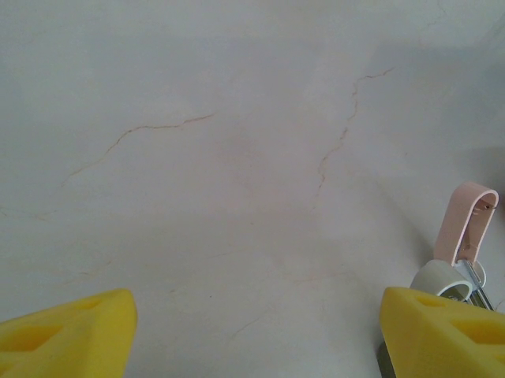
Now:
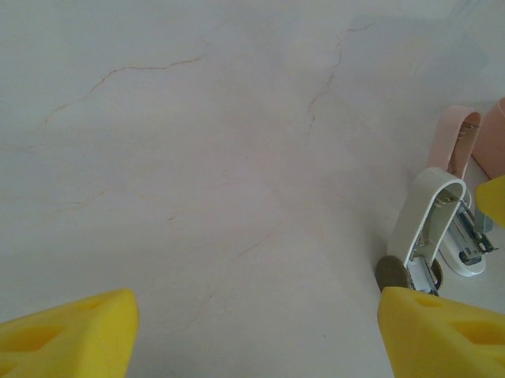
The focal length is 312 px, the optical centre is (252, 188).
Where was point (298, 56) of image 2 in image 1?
[312, 108]
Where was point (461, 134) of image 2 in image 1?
[475, 210]
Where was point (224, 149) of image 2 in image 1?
[230, 214]
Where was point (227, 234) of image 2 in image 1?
[227, 308]
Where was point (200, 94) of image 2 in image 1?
[211, 154]
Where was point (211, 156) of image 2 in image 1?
[216, 222]
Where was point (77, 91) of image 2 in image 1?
[93, 154]
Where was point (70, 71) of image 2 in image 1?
[88, 132]
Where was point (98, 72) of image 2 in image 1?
[113, 133]
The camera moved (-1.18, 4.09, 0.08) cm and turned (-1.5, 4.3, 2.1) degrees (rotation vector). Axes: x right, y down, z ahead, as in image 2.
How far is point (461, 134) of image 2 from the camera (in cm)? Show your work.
Same point in image 1: (475, 210)
Lens distortion: small
Without the rotation = (475, 210) rotated by (1.5, -4.3, -2.1) degrees = (442, 194)
Parallax in y = 194 - 134 = 60 px
Pixels from centre = 194 - 188 = 6 px
Depth = (focal length · move down - pixels from centre · move ahead) / parallax = (312 · 4.09 - 6 · 0.08) / 60 = (1276.08 - 0.48) / 60 = 1275.6 / 60 = 21.3 cm
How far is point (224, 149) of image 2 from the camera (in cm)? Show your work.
Same point in image 1: (230, 214)
Lens distortion: small
Without the rotation = (230, 214) rotated by (1.5, -4.3, -2.1) degrees = (207, 207)
Parallax in y = 207 - 149 = 58 px
Pixels from centre = 207 - 188 = 19 px
Depth = (focal length · move down - pixels from centre · move ahead) / parallax = (312 · 4.09 - 19 · 0.08) / 58 = (1276.08 - 1.52) / 58 = 1274.56 / 58 = 22.0 cm
